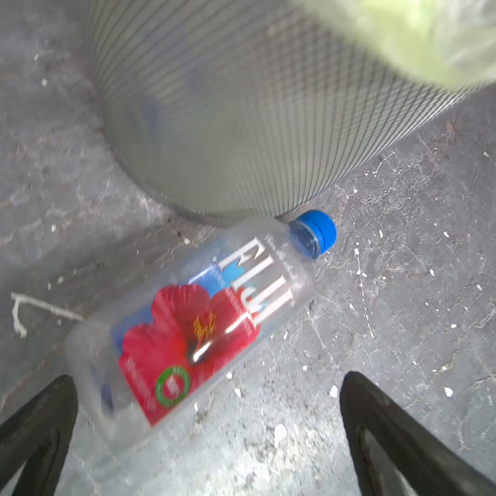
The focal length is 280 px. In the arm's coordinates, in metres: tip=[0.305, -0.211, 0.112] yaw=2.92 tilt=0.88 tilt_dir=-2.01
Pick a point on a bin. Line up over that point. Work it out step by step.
Bin: at (244, 128)
Where the gripper would land: (191, 386)
Gap right in the image ~ 0.013 m
Gap up in the image ~ 0.100 m
Image right, in the arm's axes = (cos(yaw), sin(yaw)) = (cos(2.92), sin(2.92)) = (-0.976, 0.220)
Image up, in the arm's axes = (-sin(yaw), cos(yaw)) = (-0.220, -0.976)
Move = gap right * image right + gap up * image up = 0.013 * (-0.976, 0.220) + 0.100 * (-0.220, -0.976) = (-0.035, -0.095) m
Goal = tip + move = (0.305, -0.211) + (-0.035, -0.095) = (0.270, -0.306) m
Length of the move = sqrt((-0.035)**2 + (-0.095)**2) = 0.101 m
Already lined up (within 0.02 m)? 0.101 >= 0.02, so no
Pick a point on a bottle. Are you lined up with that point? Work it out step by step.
Bottle: at (192, 326)
Where the gripper would land: (191, 386)
Gap right in the image ~ -0.001 m
Gap up in the image ~ 0.023 m
Image right, in the arm's axes = (cos(yaw), sin(yaw)) = (cos(2.92), sin(2.92)) = (-0.976, 0.220)
Image up, in the arm's axes = (-sin(yaw), cos(yaw)) = (-0.220, -0.976)
Move = gap right * image right + gap up * image up = -0.001 * (-0.976, 0.220) + 0.023 * (-0.220, -0.976) = (-0.004, -0.023) m
Goal = tip + move = (0.305, -0.211) + (-0.004, -0.023) = (0.301, -0.234) m
Length of the move = sqrt((-0.004)**2 + (-0.023)**2) = 0.023 m
Lined up (within 0.02 m)? 0.023 >= 0.02, so no
